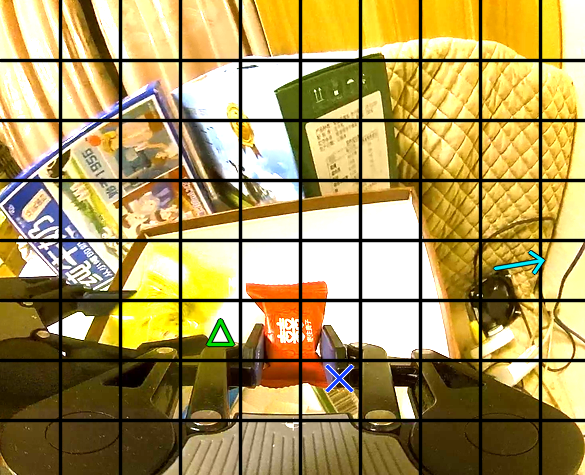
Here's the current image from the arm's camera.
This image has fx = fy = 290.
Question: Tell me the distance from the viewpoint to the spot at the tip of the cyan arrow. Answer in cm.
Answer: 46.4

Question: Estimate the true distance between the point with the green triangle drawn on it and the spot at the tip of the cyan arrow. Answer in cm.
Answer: 62.5

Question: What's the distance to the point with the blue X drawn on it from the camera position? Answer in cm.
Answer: 9.4

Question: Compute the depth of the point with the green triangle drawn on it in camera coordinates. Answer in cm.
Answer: 29.8

